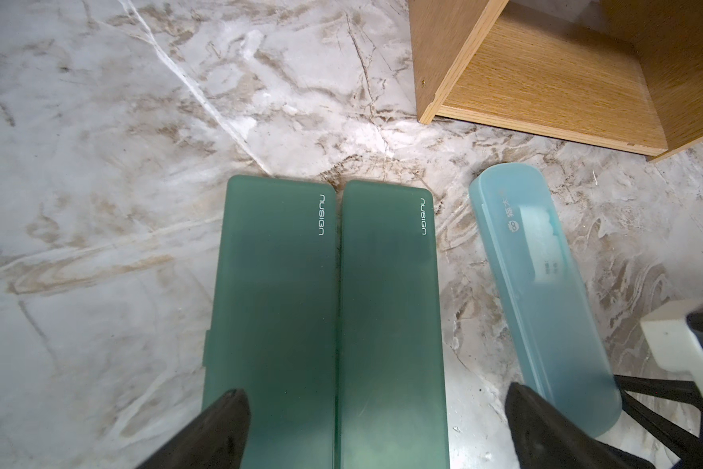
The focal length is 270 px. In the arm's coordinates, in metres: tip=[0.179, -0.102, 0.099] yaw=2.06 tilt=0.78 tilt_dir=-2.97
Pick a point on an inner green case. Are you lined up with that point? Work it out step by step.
Inner green case: pixel (394, 437)
Spot straight below the gripper: (344, 370)
Gap right in the image ≈ 0.031 m
Gap up in the image ≈ -0.036 m
Image right, in the arm's axes = (cos(yaw), sin(yaw)) = (cos(2.06), sin(2.06)) = (-0.470, 0.883)
Image up, in the arm's axes = (-sin(yaw), cos(yaw)) = (-0.883, -0.470)
Move = gap right × image right + gap up × image up = 0.031 × (-0.470, 0.883) + (-0.036) × (-0.883, -0.470) = (0.017, 0.044) m
Goal = tip + move = (0.179, -0.102) + (0.017, 0.044) = (0.196, -0.058) m
Length of the move = √(0.017² + 0.044²) = 0.047 m
Lined up (within 0.02 m)? 0.047 ≥ 0.02, so no
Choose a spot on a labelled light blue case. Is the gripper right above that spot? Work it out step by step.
Labelled light blue case: pixel (540, 284)
Spot straight below the gripper: (344, 370)
Gap right in the image ≈ 0.162 m
Gap up in the image ≈ 0.053 m
Image right, in the arm's axes = (cos(yaw), sin(yaw)) = (cos(2.06), sin(2.06)) = (-0.470, 0.883)
Image up, in the arm's axes = (-sin(yaw), cos(yaw)) = (-0.883, -0.470)
Move = gap right × image right + gap up × image up = 0.162 × (-0.470, 0.883) + 0.053 × (-0.883, -0.470) = (-0.123, 0.118) m
Goal = tip + move = (0.179, -0.102) + (-0.123, 0.118) = (0.056, 0.016) m
Length of the move = √((-0.123)² + 0.118²) = 0.170 m
Lined up (within 0.02 m)? 0.170 ≥ 0.02, so no
